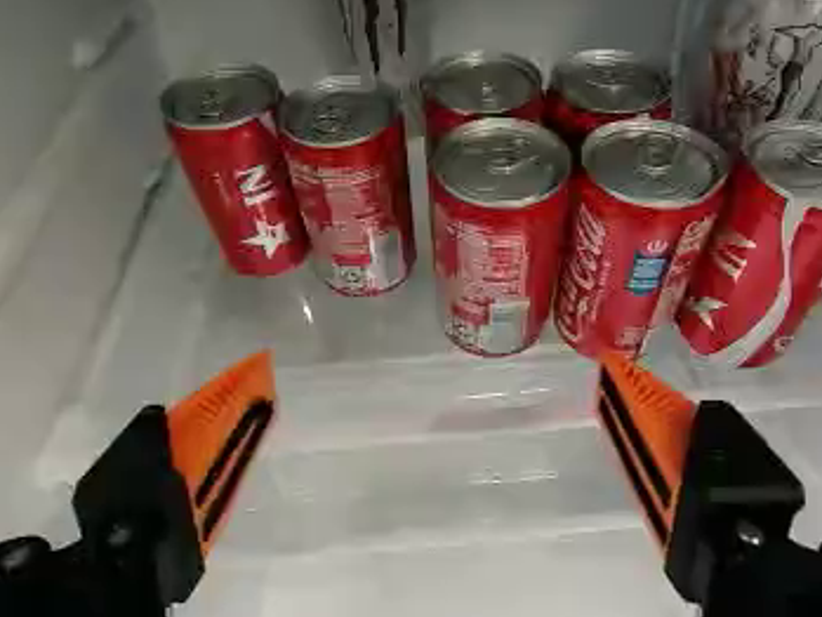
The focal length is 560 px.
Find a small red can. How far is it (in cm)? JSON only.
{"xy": [222, 111], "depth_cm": 25.6}
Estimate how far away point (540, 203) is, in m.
0.210
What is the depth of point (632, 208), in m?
0.205
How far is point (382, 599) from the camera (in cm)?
54.1
